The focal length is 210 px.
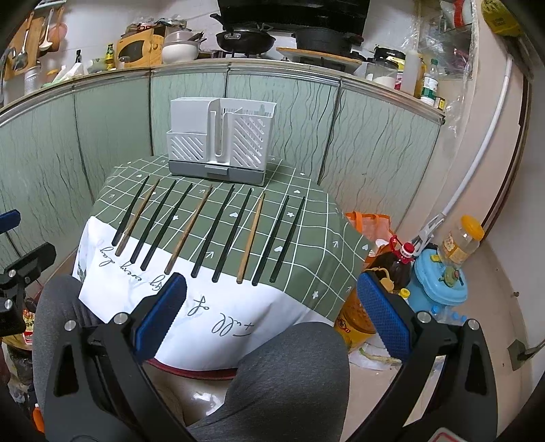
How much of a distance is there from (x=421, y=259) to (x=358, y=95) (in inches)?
25.86

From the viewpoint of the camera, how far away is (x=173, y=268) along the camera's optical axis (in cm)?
27.1

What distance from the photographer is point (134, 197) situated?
15.03 inches

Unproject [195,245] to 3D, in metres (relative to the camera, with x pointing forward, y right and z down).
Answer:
(0.310, -0.117, 0.044)

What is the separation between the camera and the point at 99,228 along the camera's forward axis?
0.294 meters

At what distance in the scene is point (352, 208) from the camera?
877 mm

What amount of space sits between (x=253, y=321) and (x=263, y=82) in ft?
2.600

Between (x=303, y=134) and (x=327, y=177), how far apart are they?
20.6 centimetres

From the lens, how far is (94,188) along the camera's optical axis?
676 mm

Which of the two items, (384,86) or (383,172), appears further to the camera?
(383,172)

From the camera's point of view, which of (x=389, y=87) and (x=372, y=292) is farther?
(x=389, y=87)

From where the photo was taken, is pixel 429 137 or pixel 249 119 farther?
pixel 429 137

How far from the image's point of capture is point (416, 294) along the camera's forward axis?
1.906 ft

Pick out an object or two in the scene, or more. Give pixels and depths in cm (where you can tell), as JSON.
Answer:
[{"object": "jar", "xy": [460, 238]}, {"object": "blue container", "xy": [439, 282], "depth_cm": 53.1}]

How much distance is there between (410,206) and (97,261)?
1.054 m

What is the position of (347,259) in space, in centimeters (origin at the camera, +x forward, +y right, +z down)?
(37.6, 14.8, 8.0)

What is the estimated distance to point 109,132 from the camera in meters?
0.668

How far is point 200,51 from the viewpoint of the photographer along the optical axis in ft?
2.638
